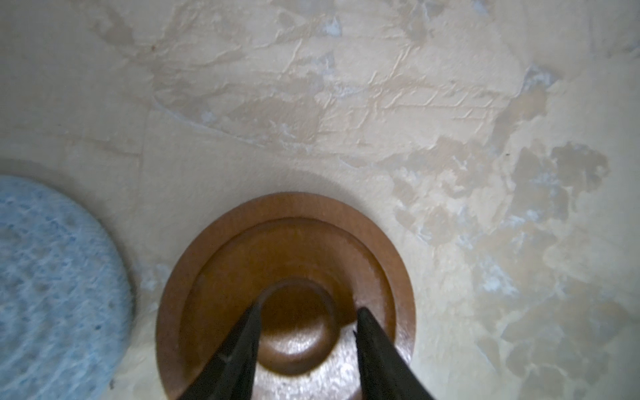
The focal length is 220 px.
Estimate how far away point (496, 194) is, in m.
0.12
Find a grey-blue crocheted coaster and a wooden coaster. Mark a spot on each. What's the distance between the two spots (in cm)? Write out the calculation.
Grey-blue crocheted coaster: at (65, 289), depth ≈ 8.7 cm
Wooden coaster: at (294, 250), depth ≈ 9.5 cm
Offset in the image plane ≈ 9.0 cm
Depth offset = 9.5 - 8.7 = 0.8 cm
Total distance = √(offset in the image plane² + depth offset²) = √(9.0² + 0.8²) = 9.0 cm
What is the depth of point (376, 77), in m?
0.11
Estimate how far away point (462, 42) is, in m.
0.11
